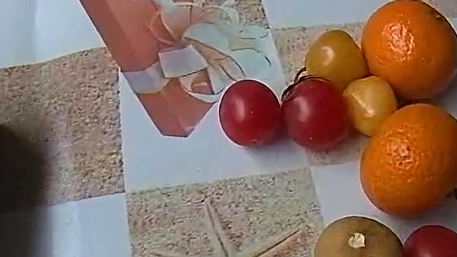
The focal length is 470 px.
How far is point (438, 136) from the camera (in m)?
0.13
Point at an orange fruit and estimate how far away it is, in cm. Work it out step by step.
Pixel: (416, 157)
Edge pixels: (377, 207), (451, 115)
Size in the image = √((451 - 377)² + (207 - 115)²) = 118 px
Actual size ≈ 3.6 cm
Depth = focal length × actual size / size in the image = 470 × 3.6 / 118 = 14.3 cm
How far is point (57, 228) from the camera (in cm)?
14.4
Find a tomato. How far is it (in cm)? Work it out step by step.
Pixel: (251, 116)
Edge pixels: (250, 80), (250, 146)
Size in the image = 146 - 80 = 66 px
Actual size ≈ 2.2 cm
Depth = focal length × actual size / size in the image = 470 × 2.2 / 66 = 15.7 cm
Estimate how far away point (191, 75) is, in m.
0.18
